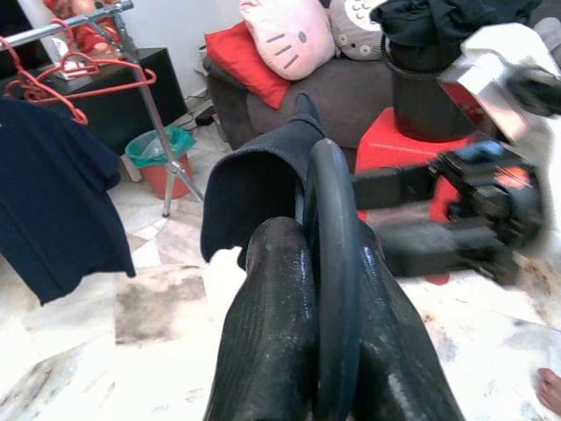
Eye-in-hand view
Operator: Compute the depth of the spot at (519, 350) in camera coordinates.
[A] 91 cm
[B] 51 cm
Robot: A
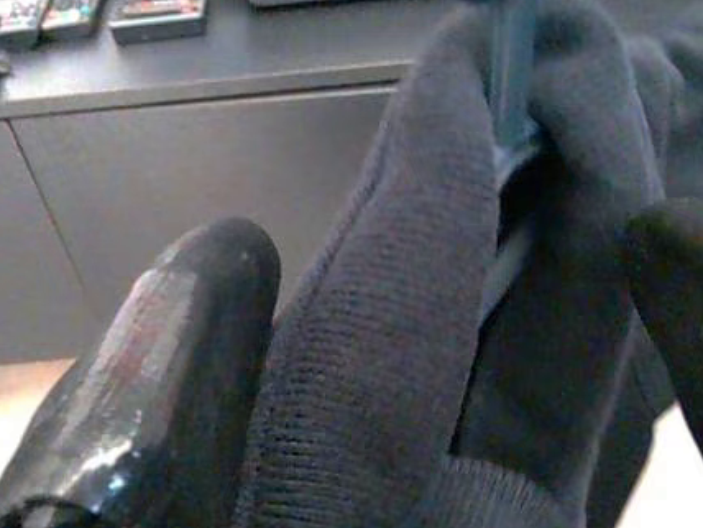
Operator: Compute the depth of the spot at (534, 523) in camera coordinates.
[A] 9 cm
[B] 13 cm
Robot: A
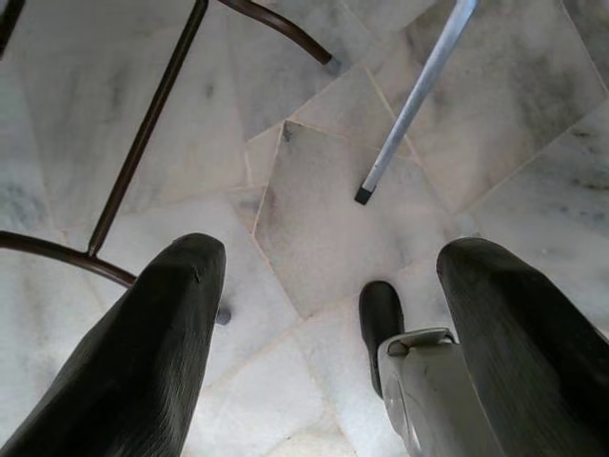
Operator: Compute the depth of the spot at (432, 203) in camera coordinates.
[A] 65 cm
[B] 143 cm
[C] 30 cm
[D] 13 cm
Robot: A
